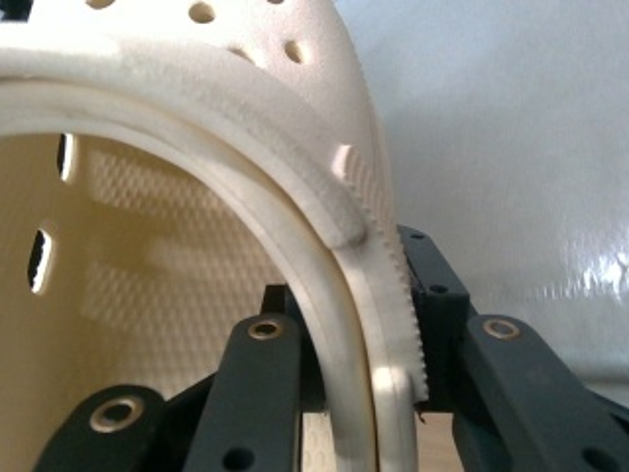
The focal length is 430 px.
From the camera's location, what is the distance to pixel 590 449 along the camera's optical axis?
1.90 inches

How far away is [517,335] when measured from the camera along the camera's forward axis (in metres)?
0.071

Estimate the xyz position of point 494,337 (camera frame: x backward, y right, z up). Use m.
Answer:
(-0.070, 0.030, -0.017)

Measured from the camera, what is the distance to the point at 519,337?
7.0cm

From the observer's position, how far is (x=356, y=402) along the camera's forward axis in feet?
0.238

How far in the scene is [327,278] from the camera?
0.229 ft

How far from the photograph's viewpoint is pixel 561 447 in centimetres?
4.8

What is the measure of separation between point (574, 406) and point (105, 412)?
0.063 meters

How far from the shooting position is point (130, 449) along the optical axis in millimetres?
52

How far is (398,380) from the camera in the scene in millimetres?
71

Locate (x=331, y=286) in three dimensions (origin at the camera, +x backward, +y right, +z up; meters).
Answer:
(-0.070, 0.003, -0.008)

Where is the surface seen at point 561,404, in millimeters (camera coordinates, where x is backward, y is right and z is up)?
(-55, 32, -22)

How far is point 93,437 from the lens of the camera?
54 millimetres
